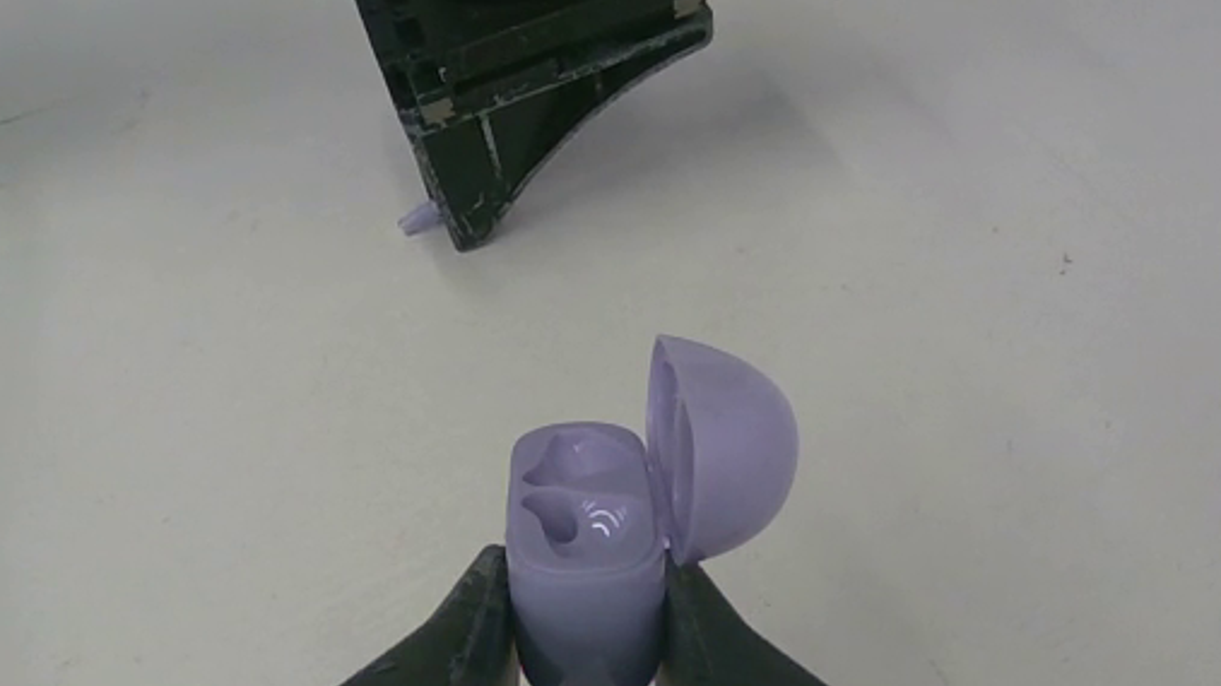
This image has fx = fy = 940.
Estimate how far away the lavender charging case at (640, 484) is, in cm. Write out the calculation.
True size ~ 4.8 cm
Opposite edges: (518, 648), (735, 360)
Apparent size = sqrt((735 - 518)**2 + (648 - 360)**2) = 361 px
Depth = focal length * true size / apparent size = 940 * 4.8 / 361 = 12.5 cm
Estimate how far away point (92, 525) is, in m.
0.29
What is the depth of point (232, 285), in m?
0.35
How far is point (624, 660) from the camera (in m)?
0.12
